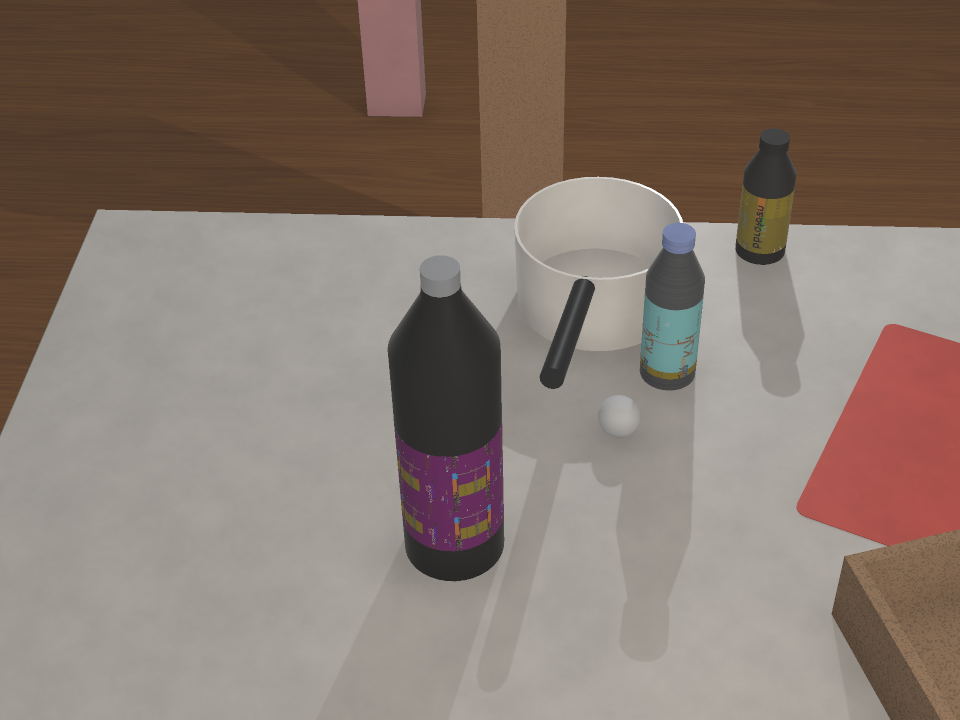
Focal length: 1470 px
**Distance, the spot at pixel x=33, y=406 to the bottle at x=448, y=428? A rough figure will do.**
around 0.5 m

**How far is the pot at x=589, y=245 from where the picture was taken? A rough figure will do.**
around 1.6 m

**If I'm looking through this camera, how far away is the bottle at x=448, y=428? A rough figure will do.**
around 1.1 m

